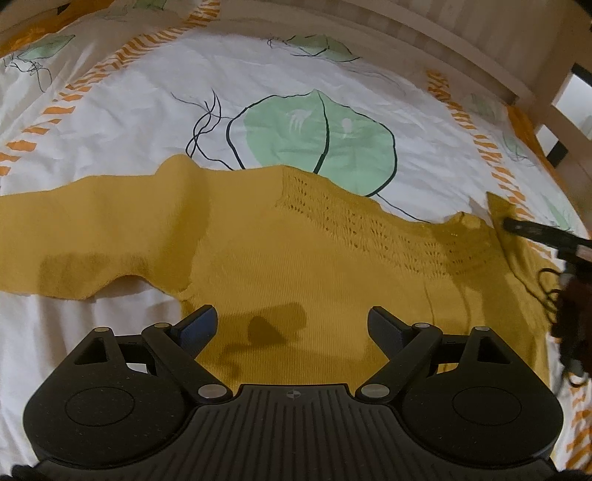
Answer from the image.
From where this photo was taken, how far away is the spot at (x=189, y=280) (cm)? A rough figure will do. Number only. 19
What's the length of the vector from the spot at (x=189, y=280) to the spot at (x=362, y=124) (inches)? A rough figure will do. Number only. 14
